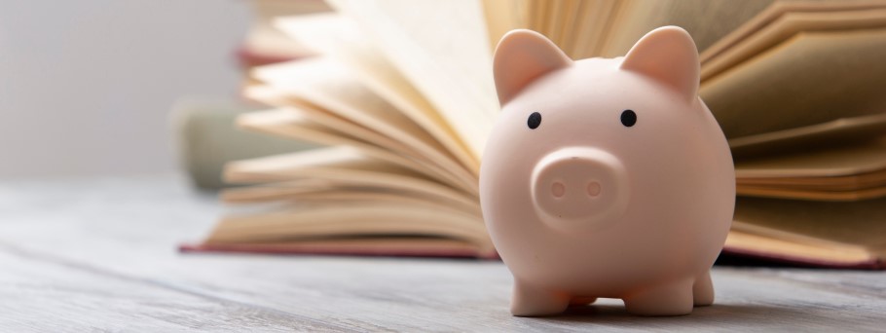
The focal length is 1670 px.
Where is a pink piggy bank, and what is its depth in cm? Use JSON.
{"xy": [607, 176], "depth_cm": 53.2}
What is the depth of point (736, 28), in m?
0.67
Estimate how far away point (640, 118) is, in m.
0.54
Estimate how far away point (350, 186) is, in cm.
79.5
